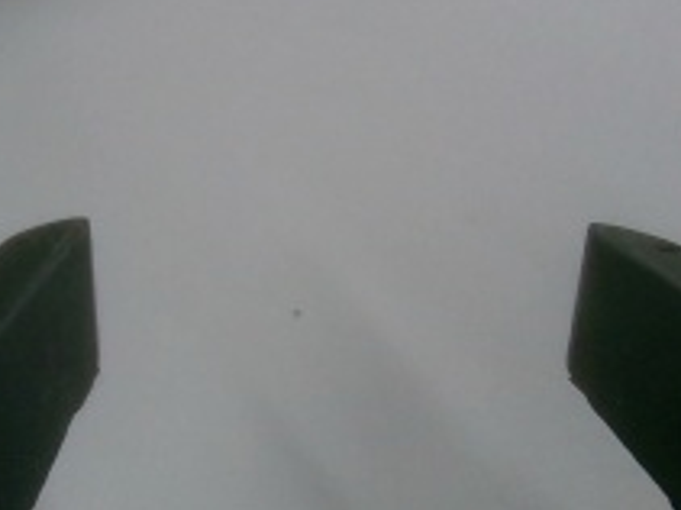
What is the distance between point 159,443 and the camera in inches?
7.59

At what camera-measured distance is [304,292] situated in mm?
219

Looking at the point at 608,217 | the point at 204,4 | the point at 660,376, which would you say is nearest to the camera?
the point at 660,376

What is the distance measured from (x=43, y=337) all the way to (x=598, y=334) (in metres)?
0.072

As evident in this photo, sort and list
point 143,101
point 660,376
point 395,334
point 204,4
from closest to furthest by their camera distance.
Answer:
point 660,376 → point 395,334 → point 143,101 → point 204,4

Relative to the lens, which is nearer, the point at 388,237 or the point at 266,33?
the point at 388,237

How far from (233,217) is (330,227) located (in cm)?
3.3

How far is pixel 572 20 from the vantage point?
288 millimetres

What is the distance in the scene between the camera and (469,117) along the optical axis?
259 mm

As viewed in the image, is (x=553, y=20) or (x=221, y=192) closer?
(x=221, y=192)

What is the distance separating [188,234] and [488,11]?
0.159 metres

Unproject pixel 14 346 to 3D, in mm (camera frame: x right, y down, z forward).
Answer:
(-34, 10, 71)

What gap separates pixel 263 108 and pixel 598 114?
122 millimetres

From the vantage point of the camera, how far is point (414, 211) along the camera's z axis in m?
0.236

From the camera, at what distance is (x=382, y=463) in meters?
0.189

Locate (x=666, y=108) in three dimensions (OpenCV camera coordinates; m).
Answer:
(0.115, -0.052, 0.258)

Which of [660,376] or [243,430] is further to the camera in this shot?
[243,430]

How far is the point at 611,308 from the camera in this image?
0.314ft

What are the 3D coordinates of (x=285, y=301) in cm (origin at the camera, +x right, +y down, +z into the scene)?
(-1.7, 1.4, 21.7)

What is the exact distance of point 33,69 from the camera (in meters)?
0.283

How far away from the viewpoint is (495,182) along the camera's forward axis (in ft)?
0.792

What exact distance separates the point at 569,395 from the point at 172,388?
11.0 cm

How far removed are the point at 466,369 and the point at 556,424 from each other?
2.7 centimetres
